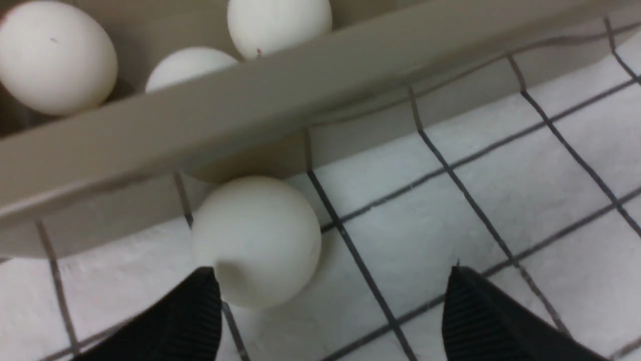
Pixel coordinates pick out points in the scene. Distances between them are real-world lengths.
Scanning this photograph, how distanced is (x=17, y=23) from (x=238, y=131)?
4.93 inches

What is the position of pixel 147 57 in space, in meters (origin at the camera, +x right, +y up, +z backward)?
(-0.075, 0.056, -0.196)

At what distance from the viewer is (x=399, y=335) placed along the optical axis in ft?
0.493

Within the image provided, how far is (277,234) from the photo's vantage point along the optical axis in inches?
5.29

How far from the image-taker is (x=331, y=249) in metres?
0.163

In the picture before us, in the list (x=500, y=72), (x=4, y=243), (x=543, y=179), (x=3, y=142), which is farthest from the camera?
(x=543, y=179)

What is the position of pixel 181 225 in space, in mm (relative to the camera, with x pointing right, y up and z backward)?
(-52, -14, -166)

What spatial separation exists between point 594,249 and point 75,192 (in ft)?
0.545

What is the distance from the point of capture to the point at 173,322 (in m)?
0.087

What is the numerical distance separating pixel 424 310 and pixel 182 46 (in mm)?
148

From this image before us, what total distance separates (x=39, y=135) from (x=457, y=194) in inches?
5.45

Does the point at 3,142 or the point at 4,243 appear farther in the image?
the point at 4,243

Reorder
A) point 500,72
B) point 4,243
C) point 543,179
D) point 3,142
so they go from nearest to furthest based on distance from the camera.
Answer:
point 3,142
point 4,243
point 500,72
point 543,179

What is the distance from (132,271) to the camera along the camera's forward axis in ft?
0.520

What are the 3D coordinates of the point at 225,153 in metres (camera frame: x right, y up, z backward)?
(-0.018, 0.006, -0.085)

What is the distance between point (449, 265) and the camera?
0.527 feet

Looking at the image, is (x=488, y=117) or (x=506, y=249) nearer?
(x=506, y=249)

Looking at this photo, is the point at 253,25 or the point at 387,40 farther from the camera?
the point at 253,25

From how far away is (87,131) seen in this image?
79 millimetres

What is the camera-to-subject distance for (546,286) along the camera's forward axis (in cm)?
15.8

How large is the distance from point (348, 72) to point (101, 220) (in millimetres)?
91

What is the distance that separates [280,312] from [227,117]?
0.298 ft

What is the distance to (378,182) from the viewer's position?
175mm
